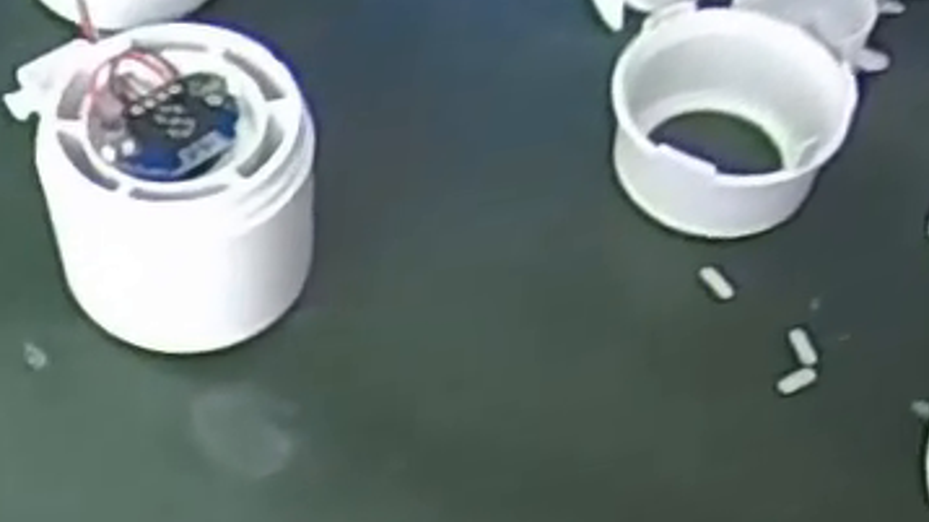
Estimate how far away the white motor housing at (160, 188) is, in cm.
33.2
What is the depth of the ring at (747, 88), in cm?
35.7
